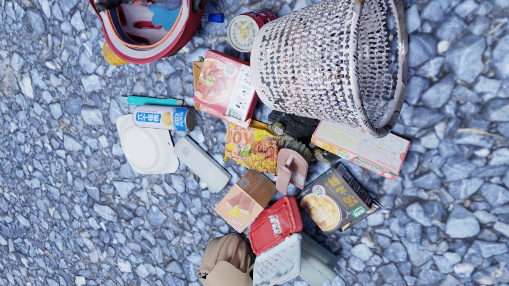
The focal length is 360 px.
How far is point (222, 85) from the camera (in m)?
0.73
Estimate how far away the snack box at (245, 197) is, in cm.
78.3
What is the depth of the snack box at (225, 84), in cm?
69.7
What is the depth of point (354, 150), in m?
0.63
